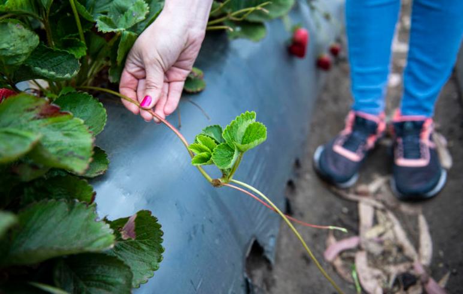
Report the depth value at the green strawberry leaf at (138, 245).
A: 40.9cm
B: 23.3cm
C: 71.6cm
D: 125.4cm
C
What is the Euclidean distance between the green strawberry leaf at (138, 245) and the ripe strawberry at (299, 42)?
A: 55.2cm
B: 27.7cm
A
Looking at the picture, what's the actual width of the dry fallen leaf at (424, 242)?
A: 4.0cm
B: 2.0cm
B
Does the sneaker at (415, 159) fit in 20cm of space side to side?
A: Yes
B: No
A
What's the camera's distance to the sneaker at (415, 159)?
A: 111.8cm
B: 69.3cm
A
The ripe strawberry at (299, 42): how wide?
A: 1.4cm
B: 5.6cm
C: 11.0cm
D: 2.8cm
D
